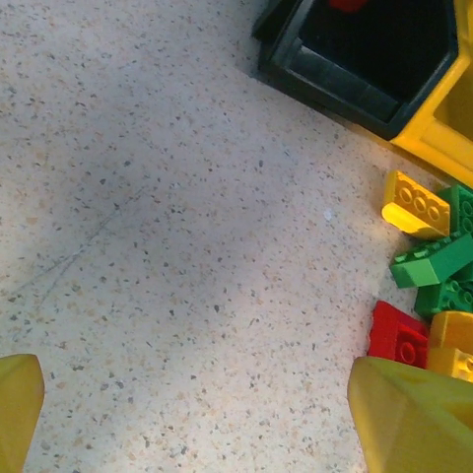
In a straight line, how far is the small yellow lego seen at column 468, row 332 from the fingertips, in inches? ~10.1 inches
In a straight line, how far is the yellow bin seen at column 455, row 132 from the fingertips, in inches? ~12.2 inches
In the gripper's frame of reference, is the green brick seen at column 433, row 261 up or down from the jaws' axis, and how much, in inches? down by 2.5 inches
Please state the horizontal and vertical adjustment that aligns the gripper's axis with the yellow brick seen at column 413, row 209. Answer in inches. right by 6.5 inches and down by 1.6 inches
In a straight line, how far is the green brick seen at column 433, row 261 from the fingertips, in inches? ~9.6 inches
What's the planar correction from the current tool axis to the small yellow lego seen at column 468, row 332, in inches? right by 7.4 inches and down by 4.1 inches
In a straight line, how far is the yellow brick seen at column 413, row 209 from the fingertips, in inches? ~10.4 inches
